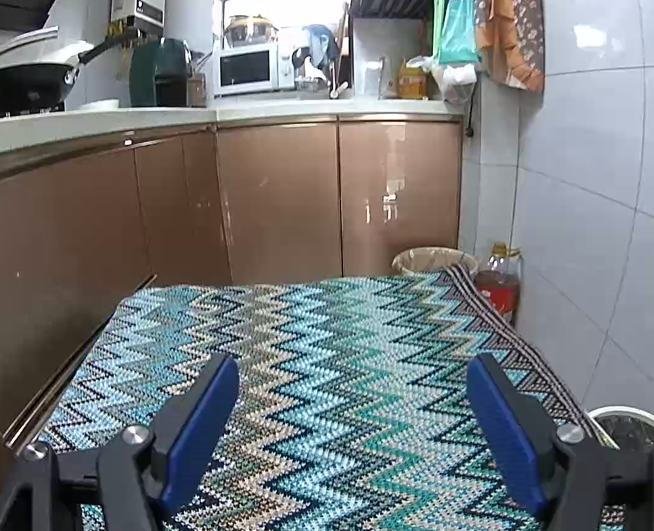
quick q: the zigzag-patterned tablecloth at pixel (333, 396) farther from cam than the spot at pixel (167, 211)? Return JSON.

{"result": false}

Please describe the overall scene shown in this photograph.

The photograph shows a kitchen with glossy brown cabinets beneath a pale countertop that holds various appliances and cooking items. In the foreground, a surface is covered with a multicoloured zigzag-patterned cloth, and a pair of black and blue gripper fingers extends into view. Light-coloured wall tiles are visible on the right.

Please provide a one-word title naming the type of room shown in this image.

Kitchen

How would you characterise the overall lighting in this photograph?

Bright and fairly even

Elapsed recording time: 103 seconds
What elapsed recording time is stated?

The stated elapsed recording time is 103 seconds.

